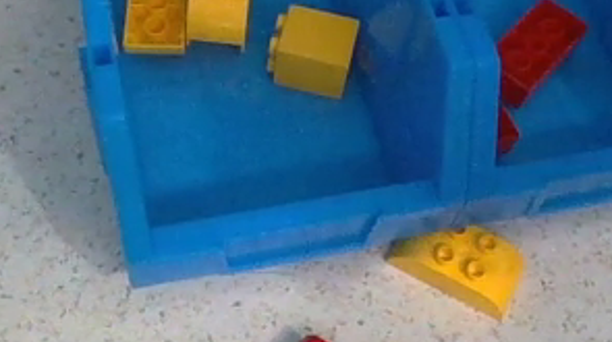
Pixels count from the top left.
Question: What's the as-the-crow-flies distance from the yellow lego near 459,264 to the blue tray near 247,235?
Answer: Approximately 110 millimetres.

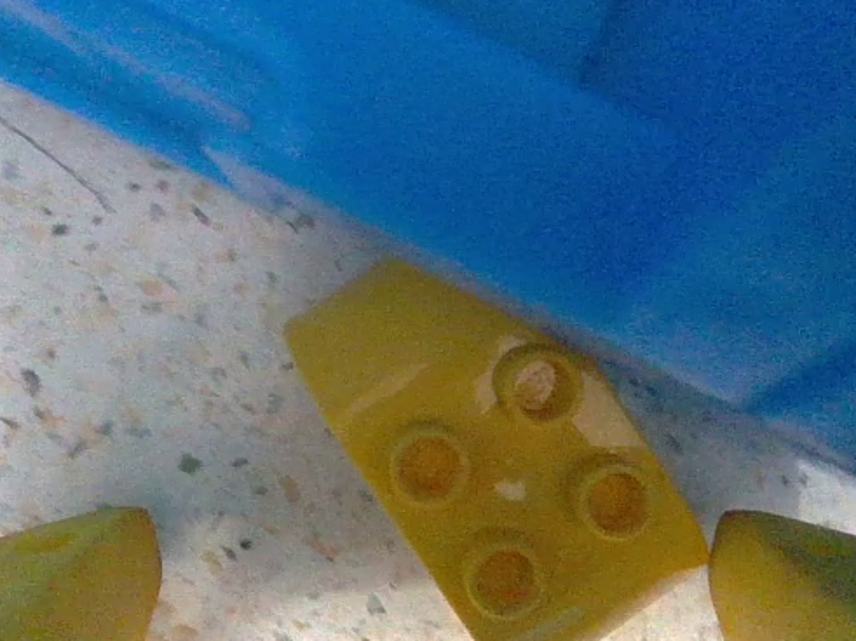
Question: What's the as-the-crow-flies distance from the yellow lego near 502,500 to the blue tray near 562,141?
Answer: Approximately 53 millimetres.

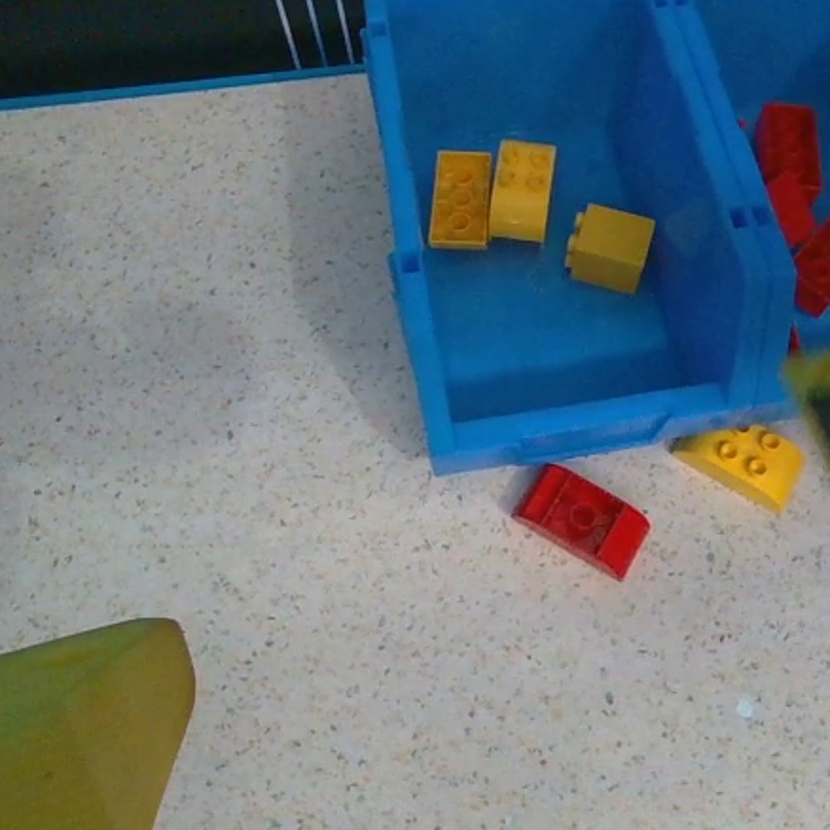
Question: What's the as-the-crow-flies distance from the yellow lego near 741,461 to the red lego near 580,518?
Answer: Approximately 87 millimetres.

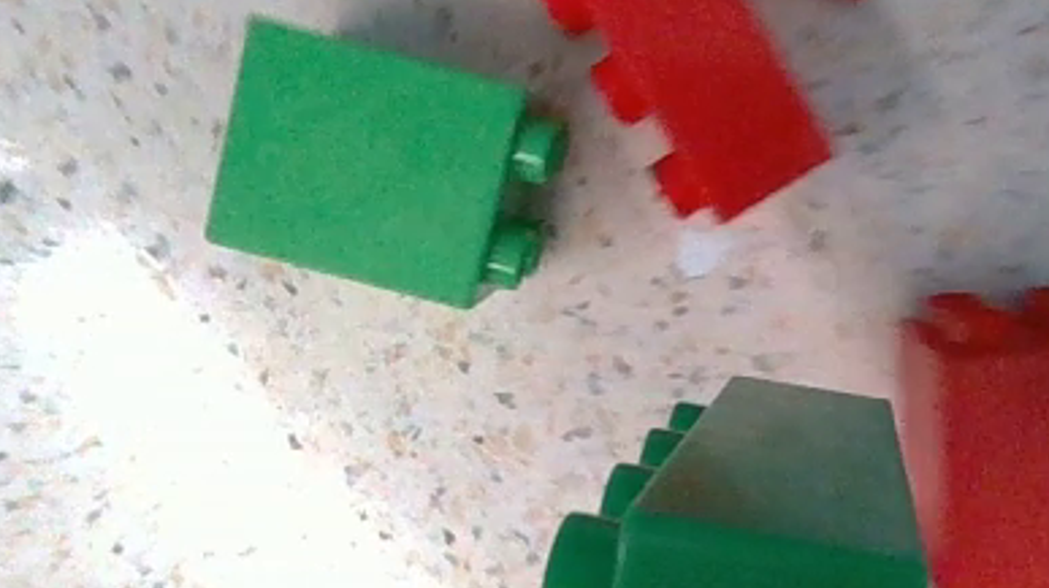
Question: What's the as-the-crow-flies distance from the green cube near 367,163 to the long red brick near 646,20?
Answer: Approximately 43 millimetres.

